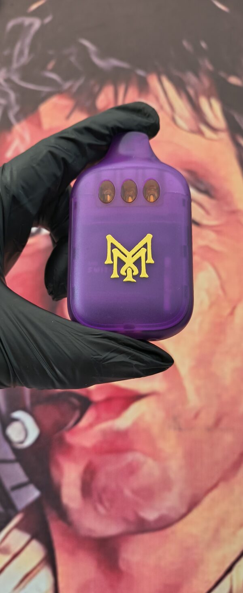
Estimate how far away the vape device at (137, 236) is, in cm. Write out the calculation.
Endpoints: (136, 132), (135, 337)
Actual size ≈ 8.5 cm
Size in pixels = √((136 − 135)² + (337 − 132)²) = 205 px
Focal length ≈ 370 px
Depth = focal length × actual size / size in pixels = 370 × 8.5 / 205 = 15.3 cm
